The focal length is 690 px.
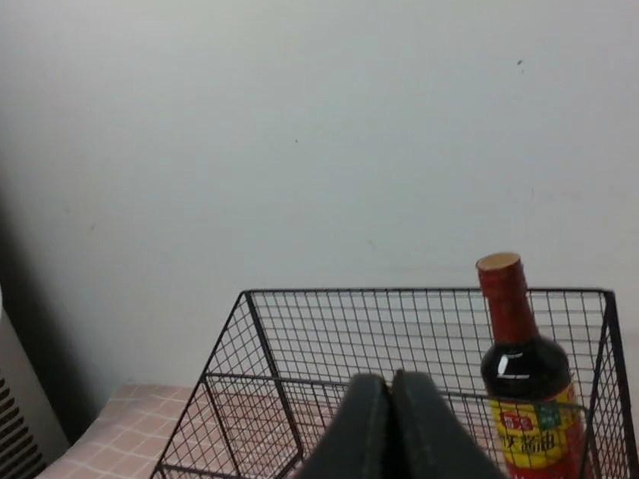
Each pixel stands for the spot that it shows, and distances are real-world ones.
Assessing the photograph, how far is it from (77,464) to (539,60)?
0.76 metres

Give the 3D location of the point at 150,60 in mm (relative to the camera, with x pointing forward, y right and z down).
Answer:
(793, -191, -204)

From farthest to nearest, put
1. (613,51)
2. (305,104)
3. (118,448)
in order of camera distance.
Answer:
(118,448), (305,104), (613,51)

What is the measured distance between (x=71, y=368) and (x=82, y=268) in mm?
229

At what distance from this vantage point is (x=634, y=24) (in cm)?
52.9

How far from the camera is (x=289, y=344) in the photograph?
2.876 ft

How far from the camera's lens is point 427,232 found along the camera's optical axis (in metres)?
0.70

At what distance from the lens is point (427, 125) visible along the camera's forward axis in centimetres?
65.4

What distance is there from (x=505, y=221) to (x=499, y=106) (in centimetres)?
11.2

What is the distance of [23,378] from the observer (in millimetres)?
1124

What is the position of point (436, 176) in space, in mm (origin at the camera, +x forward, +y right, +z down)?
(672, 115, -62)

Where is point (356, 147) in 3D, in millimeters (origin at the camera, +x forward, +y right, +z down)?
(705, 38, -95)

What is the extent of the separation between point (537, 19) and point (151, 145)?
48.7 cm

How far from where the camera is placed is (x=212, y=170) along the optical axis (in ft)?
2.68

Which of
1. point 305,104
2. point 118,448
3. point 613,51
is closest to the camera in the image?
point 613,51

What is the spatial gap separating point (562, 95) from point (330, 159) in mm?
249

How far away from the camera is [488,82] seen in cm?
60.7

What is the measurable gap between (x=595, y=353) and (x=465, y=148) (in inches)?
9.32

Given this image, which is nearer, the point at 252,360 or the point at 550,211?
the point at 550,211

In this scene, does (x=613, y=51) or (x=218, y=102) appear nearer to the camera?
(x=613, y=51)

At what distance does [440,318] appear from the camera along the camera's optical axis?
740 millimetres

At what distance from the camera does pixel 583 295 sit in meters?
0.64

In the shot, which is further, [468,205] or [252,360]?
[252,360]
